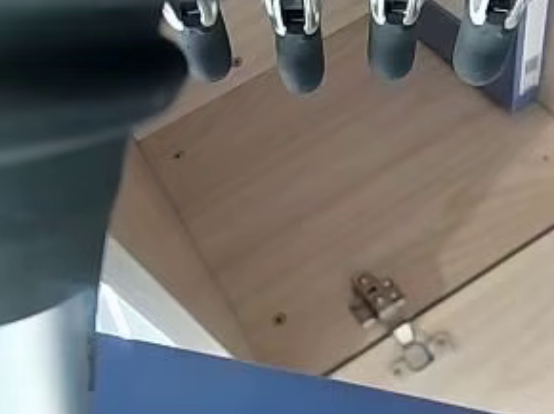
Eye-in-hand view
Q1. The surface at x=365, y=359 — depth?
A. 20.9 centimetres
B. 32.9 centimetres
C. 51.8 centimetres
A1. C. 51.8 centimetres

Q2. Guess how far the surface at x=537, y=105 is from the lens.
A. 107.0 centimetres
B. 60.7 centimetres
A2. B. 60.7 centimetres

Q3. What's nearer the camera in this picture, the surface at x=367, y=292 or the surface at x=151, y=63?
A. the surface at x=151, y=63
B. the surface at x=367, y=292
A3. A. the surface at x=151, y=63

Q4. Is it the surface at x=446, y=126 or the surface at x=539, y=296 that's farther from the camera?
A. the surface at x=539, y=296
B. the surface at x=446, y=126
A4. B. the surface at x=446, y=126

